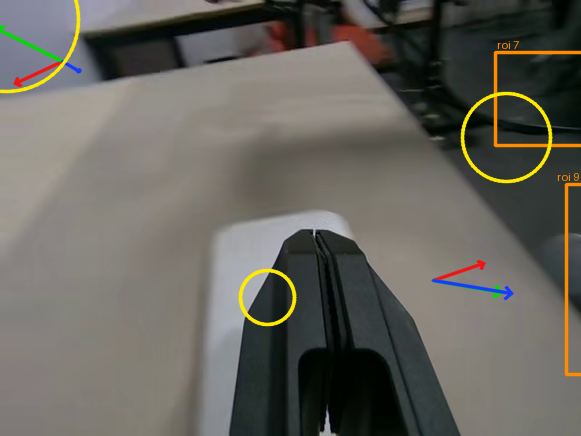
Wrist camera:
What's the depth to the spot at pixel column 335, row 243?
8.3 centimetres
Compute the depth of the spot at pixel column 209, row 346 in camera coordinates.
17.7 centimetres
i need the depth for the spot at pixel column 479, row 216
23.3 centimetres
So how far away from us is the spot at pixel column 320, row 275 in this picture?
7.3 centimetres
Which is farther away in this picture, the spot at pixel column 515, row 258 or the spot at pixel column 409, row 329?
the spot at pixel column 515, row 258
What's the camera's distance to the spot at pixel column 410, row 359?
6.0 centimetres
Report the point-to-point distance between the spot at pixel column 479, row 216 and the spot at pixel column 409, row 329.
19.8 centimetres
